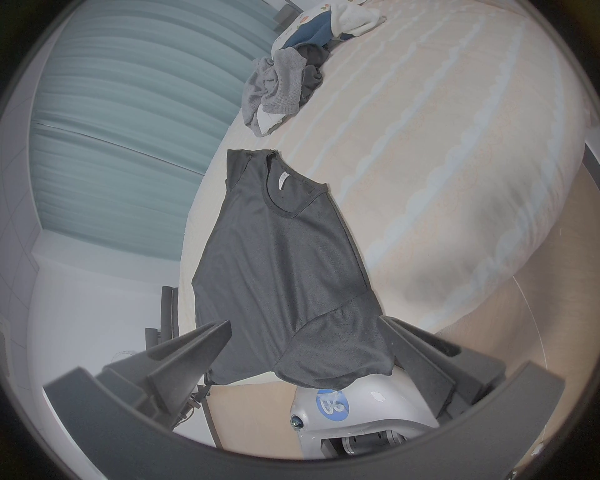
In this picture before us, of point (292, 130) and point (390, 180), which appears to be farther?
point (292, 130)

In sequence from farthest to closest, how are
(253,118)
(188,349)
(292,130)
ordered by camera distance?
1. (253,118)
2. (292,130)
3. (188,349)

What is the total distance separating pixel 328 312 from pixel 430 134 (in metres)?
0.202

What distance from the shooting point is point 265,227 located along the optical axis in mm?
273

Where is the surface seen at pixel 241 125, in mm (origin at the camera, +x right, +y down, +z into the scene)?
(-291, -576, 683)

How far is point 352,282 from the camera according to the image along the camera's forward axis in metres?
0.141

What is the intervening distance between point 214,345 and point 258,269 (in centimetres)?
19.1

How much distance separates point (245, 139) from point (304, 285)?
1.938ft

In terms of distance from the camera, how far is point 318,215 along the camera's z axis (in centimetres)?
19.3

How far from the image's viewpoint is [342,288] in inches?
5.77

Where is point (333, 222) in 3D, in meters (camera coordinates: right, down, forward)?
(0.038, -0.019, 0.175)

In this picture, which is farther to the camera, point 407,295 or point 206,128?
point 206,128

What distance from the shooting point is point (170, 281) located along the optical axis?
1.996m

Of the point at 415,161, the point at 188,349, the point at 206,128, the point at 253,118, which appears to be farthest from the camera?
the point at 206,128

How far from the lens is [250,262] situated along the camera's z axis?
11.21 inches

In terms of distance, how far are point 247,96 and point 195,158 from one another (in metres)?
1.395

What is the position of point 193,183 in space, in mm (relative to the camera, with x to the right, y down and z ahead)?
(-1142, -613, 1508)

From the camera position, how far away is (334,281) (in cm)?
15.5

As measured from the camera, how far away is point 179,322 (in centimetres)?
78.6

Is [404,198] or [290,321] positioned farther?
[290,321]

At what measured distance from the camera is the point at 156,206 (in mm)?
1481

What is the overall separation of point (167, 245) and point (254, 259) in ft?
8.109

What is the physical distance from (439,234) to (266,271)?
21.9 centimetres
